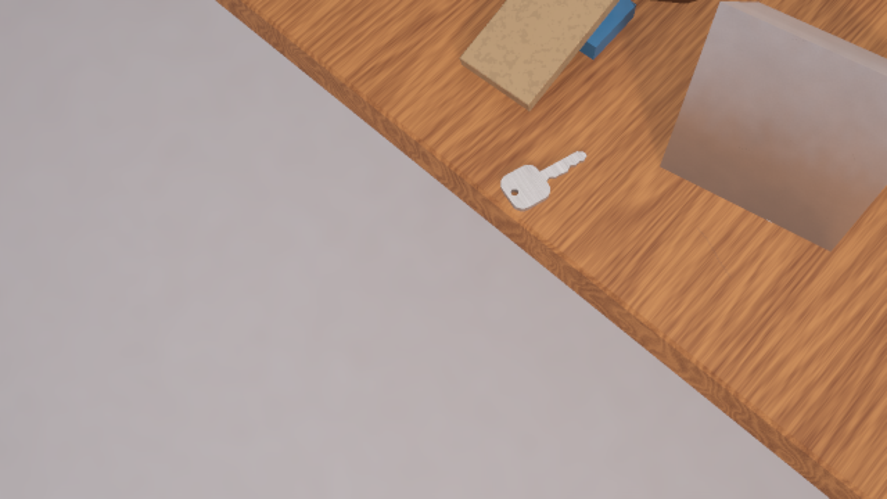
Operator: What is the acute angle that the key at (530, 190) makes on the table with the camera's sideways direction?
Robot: roughly 31°
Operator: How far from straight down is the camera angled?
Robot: roughly 24°
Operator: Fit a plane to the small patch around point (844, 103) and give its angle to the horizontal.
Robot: roughly 90°
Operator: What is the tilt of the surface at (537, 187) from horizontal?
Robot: roughly 0°
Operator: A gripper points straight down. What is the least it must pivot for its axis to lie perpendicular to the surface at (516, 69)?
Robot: roughly 13°
